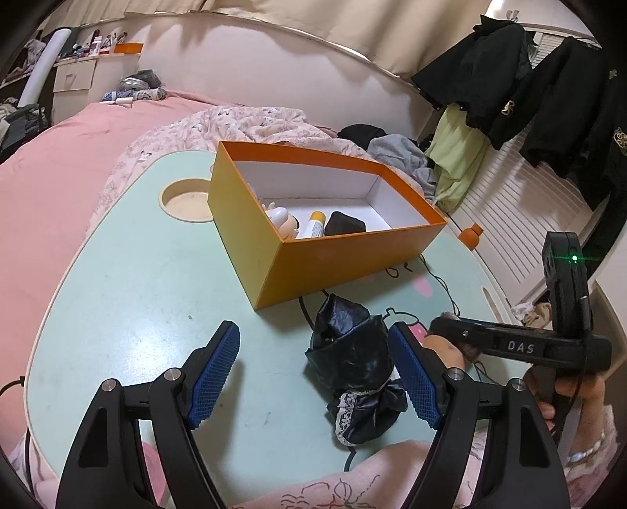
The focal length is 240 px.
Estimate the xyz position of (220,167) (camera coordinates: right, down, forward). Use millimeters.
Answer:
(-78, -81, 182)

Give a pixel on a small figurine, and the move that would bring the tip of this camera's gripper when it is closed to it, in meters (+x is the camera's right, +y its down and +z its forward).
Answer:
(280, 217), offset (-0.025, -0.070, 0.053)

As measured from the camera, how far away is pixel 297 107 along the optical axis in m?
1.16

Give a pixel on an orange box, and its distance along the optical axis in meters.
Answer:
(345, 254), 0.172 meters

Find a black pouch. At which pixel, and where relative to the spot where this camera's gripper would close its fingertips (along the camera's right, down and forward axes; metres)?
(345, 225), offset (0.032, -0.072, 0.103)

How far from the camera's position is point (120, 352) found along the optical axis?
0.10 metres

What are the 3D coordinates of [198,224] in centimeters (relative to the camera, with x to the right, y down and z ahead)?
(-10.2, -3.4, 19.5)

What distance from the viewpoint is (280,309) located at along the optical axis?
0.562 ft

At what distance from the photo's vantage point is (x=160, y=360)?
0.11 meters

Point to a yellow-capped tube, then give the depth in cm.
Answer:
(313, 225), 23.0 cm

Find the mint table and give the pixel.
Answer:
[137,297]

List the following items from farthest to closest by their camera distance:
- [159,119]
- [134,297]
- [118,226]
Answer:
[159,119], [118,226], [134,297]

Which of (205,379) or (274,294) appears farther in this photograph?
(274,294)

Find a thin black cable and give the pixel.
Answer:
(443, 284)

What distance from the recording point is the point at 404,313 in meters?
0.22

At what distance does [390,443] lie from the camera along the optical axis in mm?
123

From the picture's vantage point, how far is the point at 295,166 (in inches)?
9.65

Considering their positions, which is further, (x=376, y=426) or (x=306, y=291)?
(x=306, y=291)

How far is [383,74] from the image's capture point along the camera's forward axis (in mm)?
1021

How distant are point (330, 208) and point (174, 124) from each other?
0.77 meters

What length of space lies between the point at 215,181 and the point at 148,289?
112 millimetres

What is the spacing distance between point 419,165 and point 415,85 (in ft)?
1.75

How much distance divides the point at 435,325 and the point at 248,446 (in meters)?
0.19
